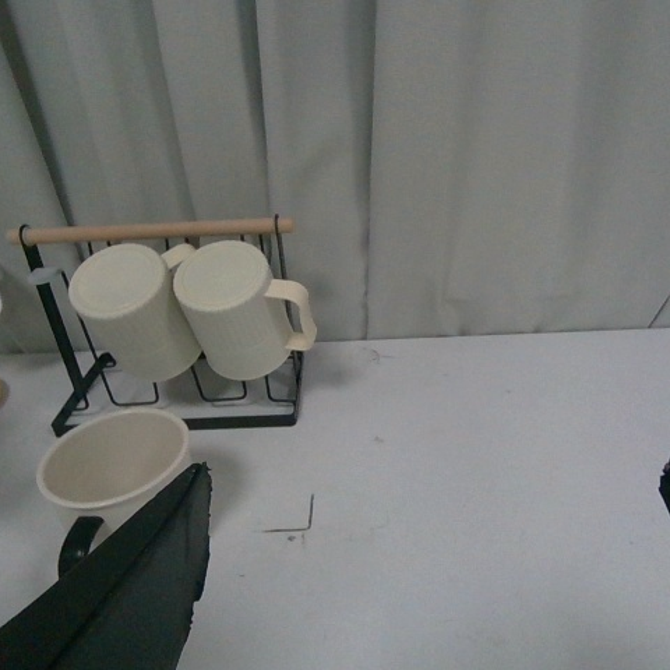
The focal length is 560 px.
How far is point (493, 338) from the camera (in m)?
0.64
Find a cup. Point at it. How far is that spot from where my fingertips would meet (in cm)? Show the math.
Where the fingertips would meet: at (412, 466), depth ≈ 10.0 cm
Cup: at (112, 458), depth ≈ 40.4 cm
Ahead = object depth − fingertip depth = 40.4 − 10.0 = 30.4 cm
Right of the fingertips ≈ -19.6 cm
Down from the fingertips ≈ 6.3 cm
Distance = √(ahead² + right² + down²) = √(30.4² + (-19.6)² + 6.3²) = 36.7 cm
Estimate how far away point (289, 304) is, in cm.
47.6
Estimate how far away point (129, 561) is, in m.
0.08
